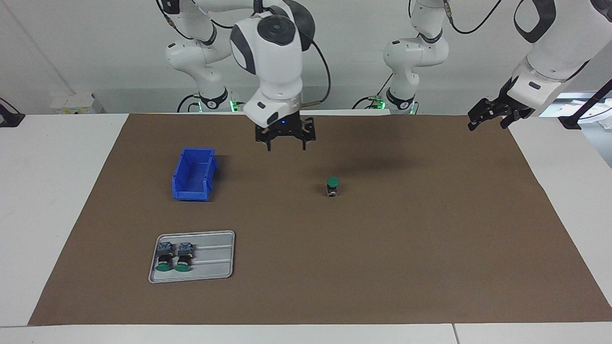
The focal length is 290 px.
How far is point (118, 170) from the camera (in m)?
1.057
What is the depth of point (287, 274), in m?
0.857
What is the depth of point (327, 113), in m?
1.248
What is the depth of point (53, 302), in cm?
79.9
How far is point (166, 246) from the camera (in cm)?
87.5
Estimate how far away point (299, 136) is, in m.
0.729
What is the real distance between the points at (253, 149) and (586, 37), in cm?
93.6
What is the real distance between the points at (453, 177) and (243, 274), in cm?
79.5
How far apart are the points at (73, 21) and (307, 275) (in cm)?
171.9
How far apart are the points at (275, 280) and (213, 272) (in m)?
0.181
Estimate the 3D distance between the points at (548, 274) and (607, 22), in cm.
72.2
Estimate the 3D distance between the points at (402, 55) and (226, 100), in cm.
75.7
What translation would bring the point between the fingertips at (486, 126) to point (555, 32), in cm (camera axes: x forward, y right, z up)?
-25.3, -3.2, 12.8
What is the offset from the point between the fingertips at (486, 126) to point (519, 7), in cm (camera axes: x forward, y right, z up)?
-19.0, -5.1, 20.8
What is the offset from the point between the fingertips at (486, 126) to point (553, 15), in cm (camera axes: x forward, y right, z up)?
-25.1, -3.4, 16.0
